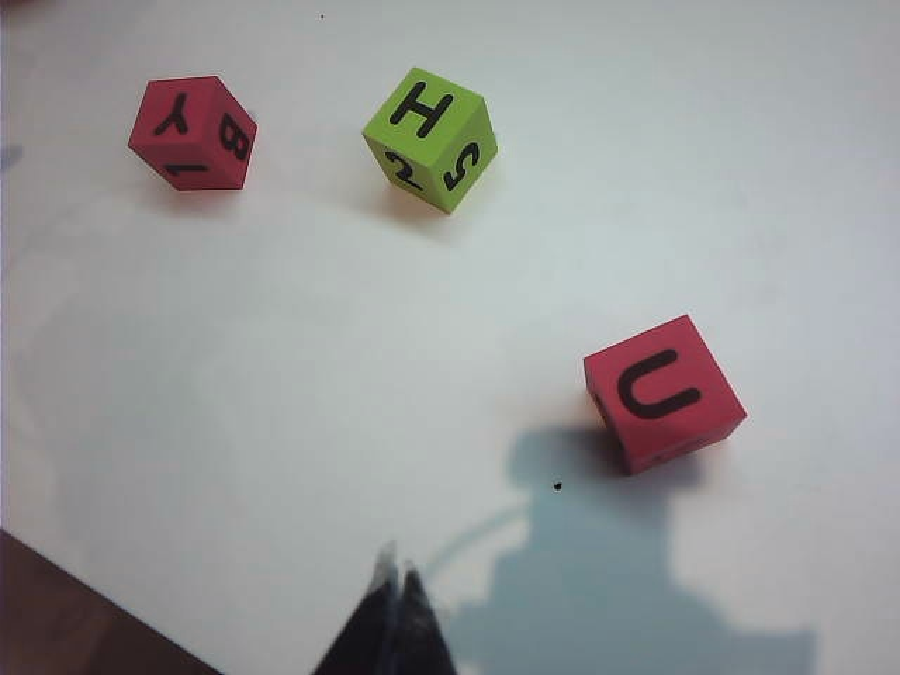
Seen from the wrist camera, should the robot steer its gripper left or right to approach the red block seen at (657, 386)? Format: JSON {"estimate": "right"}
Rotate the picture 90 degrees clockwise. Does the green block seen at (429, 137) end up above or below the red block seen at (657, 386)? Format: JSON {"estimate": "above"}
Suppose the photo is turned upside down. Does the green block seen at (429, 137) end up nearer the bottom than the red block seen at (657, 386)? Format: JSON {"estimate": "yes"}
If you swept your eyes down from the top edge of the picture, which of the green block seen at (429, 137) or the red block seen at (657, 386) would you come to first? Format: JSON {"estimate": "the green block"}
